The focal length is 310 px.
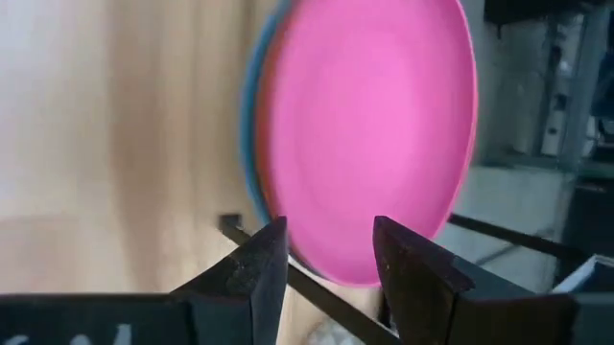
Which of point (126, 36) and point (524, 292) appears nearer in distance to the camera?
point (524, 292)

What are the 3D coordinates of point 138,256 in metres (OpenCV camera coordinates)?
(-0.112, 0.055, 0.207)

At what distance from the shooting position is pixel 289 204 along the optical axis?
16.0cm

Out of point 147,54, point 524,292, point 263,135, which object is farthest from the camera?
point 147,54

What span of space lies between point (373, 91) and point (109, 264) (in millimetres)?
203

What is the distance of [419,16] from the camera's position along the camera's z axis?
20.1 centimetres

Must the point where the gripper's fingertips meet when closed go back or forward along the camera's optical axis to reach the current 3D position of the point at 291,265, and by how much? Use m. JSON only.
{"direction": "forward", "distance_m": 0.055}

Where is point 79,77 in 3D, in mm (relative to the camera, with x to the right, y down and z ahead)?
(-124, -53, 168)

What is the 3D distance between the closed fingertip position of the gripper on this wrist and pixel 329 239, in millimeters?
81

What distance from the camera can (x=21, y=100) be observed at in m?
0.156

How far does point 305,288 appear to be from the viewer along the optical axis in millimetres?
151

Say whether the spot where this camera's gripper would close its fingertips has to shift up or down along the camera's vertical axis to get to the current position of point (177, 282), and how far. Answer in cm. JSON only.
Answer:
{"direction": "down", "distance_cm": 6.1}

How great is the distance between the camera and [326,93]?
0.577 feet

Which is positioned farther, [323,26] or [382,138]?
[382,138]

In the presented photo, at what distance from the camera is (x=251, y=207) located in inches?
9.96

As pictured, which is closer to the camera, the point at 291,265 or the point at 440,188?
the point at 291,265

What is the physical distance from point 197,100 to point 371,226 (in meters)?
0.148

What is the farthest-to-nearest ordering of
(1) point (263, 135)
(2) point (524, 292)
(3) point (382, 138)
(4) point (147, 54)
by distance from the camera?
1. (3) point (382, 138)
2. (4) point (147, 54)
3. (1) point (263, 135)
4. (2) point (524, 292)

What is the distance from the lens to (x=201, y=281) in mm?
62

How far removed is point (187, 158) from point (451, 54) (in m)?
0.205

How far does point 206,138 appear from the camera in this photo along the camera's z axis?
21.9cm

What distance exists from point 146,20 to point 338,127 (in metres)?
0.130

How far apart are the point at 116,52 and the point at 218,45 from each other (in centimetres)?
6.2

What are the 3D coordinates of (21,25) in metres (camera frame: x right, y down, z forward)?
(-0.139, -0.073, 0.151)

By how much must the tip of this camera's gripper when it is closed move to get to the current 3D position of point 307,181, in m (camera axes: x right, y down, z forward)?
(-0.010, -0.015, 0.068)

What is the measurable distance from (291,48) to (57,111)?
0.132 metres

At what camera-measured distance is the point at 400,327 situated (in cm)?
8.3
